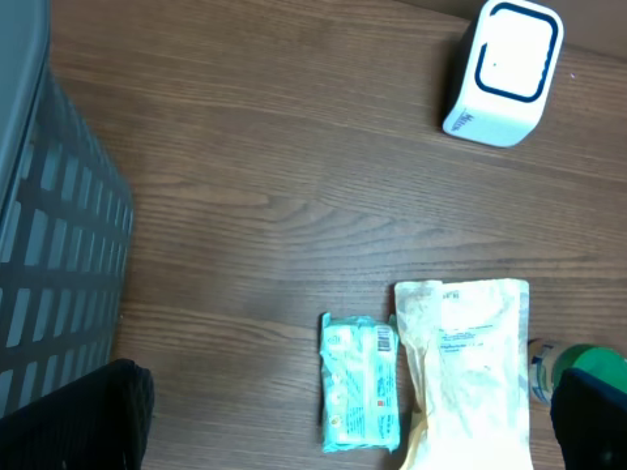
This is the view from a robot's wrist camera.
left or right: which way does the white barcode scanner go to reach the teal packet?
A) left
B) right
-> A
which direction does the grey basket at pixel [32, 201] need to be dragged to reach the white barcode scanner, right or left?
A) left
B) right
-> B
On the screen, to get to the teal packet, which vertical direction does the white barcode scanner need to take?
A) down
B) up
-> A
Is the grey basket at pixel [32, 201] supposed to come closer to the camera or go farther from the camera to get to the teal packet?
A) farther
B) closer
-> A
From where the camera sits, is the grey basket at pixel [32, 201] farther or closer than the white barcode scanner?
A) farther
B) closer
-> B
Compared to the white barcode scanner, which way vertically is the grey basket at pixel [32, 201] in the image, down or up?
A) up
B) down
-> B
